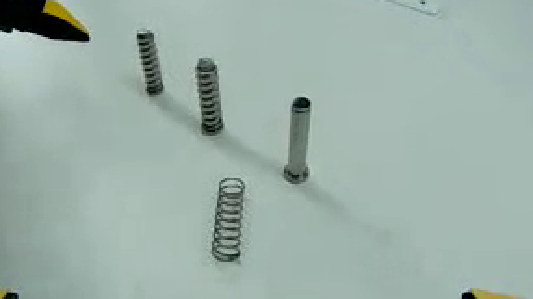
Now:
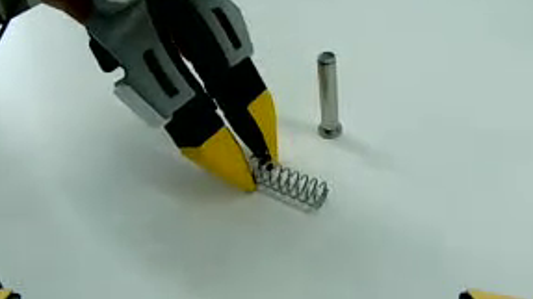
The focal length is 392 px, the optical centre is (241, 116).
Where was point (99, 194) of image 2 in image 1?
[53, 203]
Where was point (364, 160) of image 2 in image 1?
[331, 207]
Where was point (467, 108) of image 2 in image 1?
[443, 168]
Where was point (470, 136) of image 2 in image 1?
[440, 202]
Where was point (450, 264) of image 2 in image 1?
out of view
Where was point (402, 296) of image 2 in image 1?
out of view
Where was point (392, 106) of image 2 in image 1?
[365, 155]
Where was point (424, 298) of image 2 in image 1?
out of view
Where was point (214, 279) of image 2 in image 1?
out of view
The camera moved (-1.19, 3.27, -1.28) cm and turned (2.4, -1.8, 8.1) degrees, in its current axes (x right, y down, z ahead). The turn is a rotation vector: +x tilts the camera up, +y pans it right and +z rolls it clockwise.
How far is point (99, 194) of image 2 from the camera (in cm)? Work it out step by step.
Match in image 1: (53, 203)
Lens distortion: too large to triangulate
Depth ≈ 25.7 cm
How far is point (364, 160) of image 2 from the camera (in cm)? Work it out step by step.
Match in image 1: (331, 207)
Lens distortion: too large to triangulate
Depth ≈ 24.2 cm
